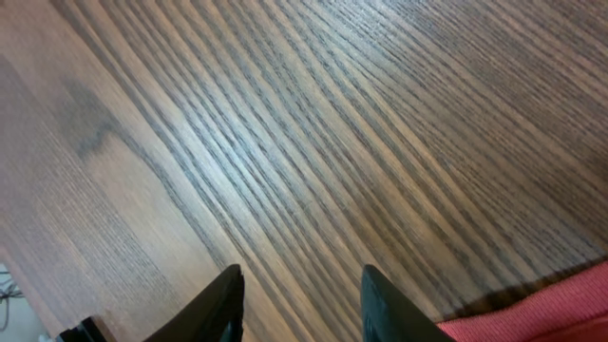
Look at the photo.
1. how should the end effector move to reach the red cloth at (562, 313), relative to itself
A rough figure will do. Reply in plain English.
9 cm right, 2 cm down and 0 cm forward to reach the red cloth at (562, 313).
